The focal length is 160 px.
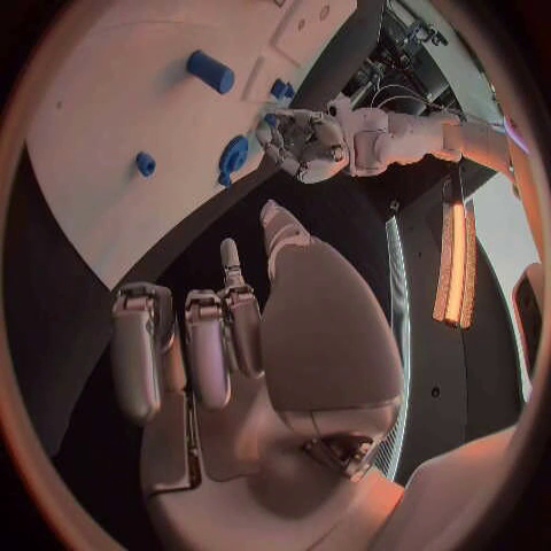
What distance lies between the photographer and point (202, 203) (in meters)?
0.259

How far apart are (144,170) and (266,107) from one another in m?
0.218

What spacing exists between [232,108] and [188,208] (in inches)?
5.63

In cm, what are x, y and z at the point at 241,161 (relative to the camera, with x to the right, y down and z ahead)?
(-5.2, -16.0, 24.1)

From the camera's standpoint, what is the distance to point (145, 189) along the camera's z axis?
12.1 centimetres

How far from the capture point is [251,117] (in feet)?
0.639

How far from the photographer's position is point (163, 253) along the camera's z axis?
0.245m

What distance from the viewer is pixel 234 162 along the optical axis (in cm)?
22.8

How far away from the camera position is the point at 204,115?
124 millimetres

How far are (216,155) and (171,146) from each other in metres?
0.091

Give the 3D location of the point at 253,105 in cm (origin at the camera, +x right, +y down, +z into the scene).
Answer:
(-2.6, -19.9, 17.2)

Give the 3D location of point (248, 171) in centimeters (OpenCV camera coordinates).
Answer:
(-5.7, -20.7, 35.2)

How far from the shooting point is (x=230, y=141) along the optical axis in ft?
0.655

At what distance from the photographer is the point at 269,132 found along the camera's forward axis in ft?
0.745

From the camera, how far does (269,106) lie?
203 millimetres
